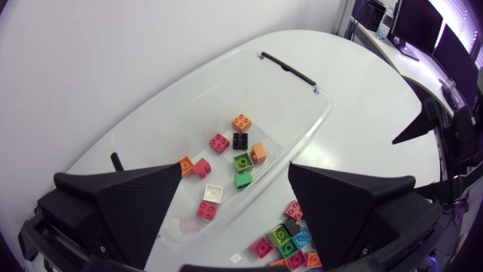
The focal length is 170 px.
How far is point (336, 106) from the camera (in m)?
0.43
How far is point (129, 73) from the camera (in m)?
0.38
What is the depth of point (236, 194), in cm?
31.5
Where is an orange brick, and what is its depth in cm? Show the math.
Pixel: (257, 151)
Opposite edges: (254, 144), (260, 162)
Size in the image = sqrt((260 - 254)**2 + (162 - 144)**2) = 19 px
Real size ~ 3.8 cm
Distance from the camera = focal length * real size / size in the image = 170 * 3.8 / 19 = 34.0 cm
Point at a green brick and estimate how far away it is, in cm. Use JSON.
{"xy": [277, 236], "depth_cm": 24.7}
